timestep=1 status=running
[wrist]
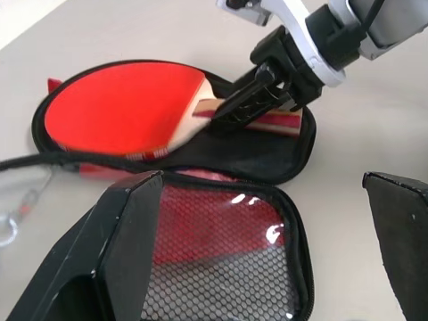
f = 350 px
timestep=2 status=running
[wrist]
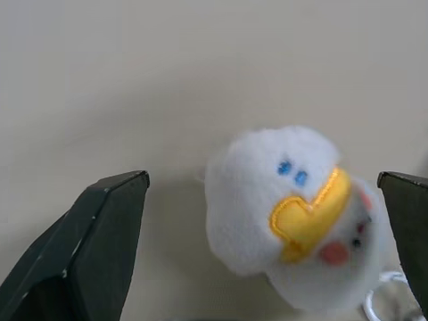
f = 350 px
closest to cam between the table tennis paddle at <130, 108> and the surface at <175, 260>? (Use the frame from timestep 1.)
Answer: The surface at <175, 260>, it seems.
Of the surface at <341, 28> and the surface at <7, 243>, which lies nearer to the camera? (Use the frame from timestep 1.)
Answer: Going with the surface at <341, 28>.
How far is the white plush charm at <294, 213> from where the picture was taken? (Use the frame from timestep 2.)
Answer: Somewhere near 0.107 metres.
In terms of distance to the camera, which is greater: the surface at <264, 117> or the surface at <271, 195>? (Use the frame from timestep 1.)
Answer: The more distant is the surface at <264, 117>.
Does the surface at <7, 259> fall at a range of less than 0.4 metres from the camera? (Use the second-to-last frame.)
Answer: yes
